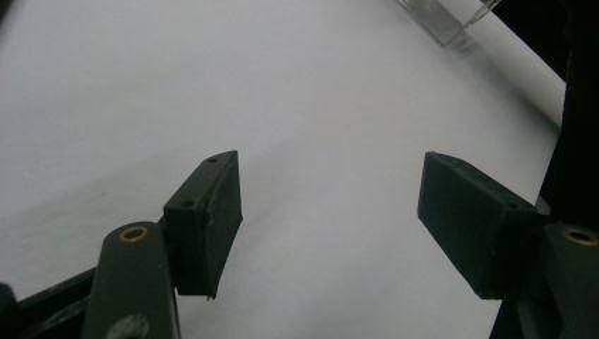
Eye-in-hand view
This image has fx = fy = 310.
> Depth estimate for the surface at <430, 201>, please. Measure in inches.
4.0
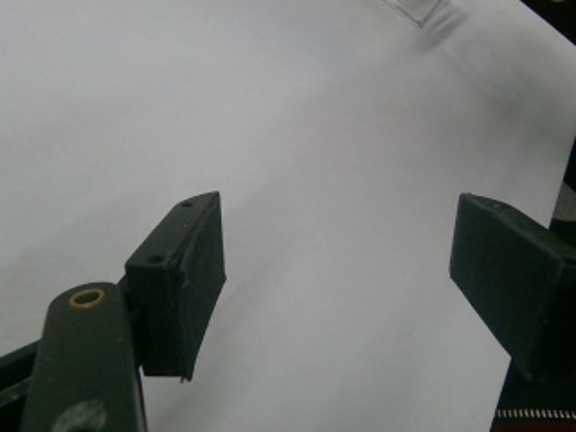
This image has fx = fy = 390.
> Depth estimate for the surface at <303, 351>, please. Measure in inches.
6.2
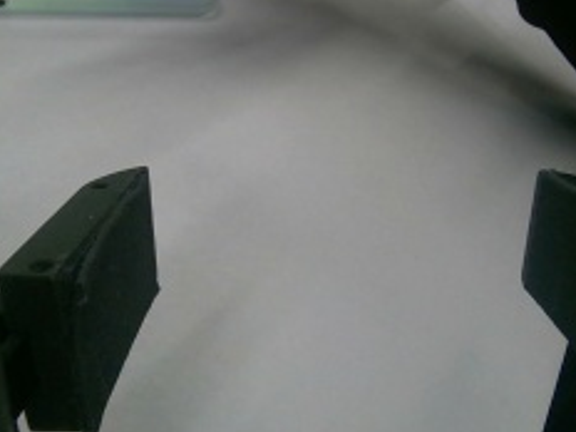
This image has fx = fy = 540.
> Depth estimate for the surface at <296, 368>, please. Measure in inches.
6.6
